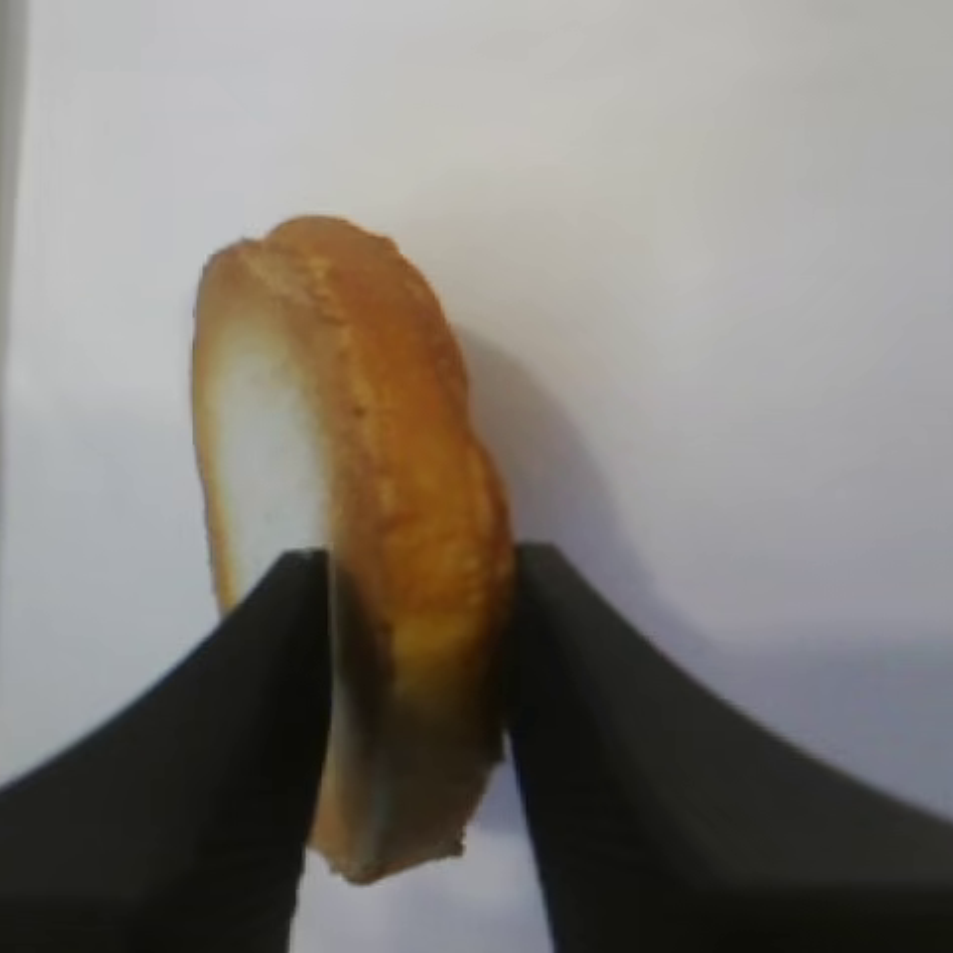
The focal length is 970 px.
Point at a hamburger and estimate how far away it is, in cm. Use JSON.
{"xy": [350, 537], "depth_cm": 11.5}
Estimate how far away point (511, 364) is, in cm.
17.4
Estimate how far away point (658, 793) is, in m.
0.07
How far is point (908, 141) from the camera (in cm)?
14.8
